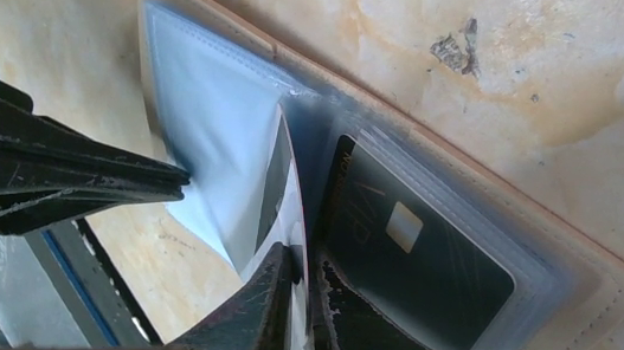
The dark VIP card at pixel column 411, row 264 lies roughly 0.037 m from the fingertips.
